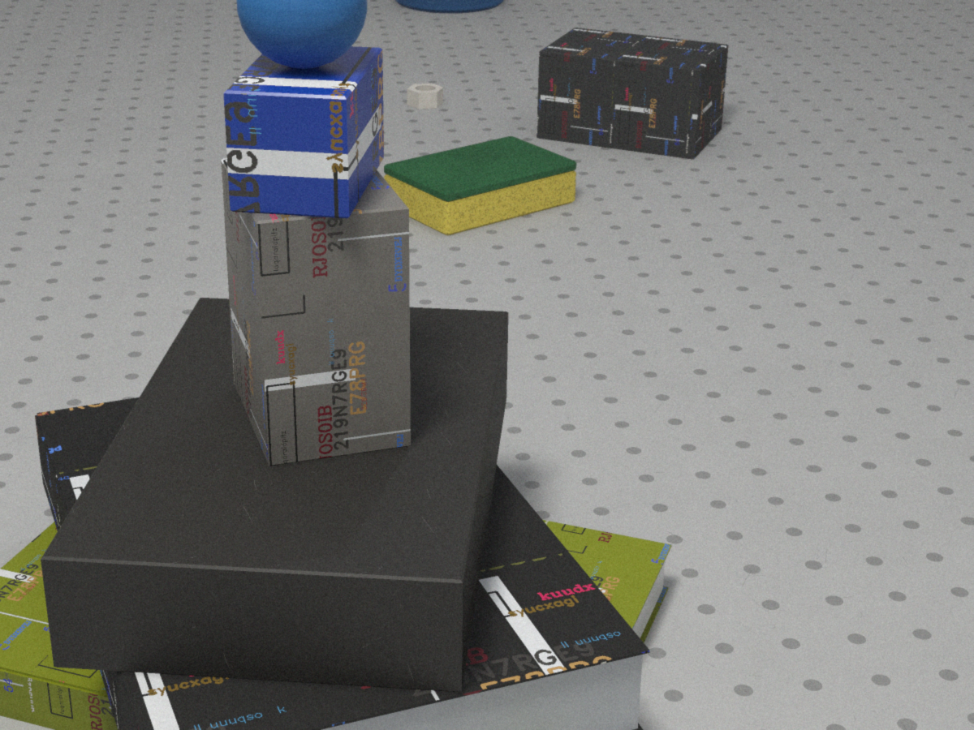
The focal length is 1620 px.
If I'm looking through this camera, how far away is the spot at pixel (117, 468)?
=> 0.563 m
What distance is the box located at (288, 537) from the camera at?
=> 0.524 m
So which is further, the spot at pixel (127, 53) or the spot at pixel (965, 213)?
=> The spot at pixel (127, 53)
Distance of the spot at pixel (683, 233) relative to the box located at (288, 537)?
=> 0.583 m
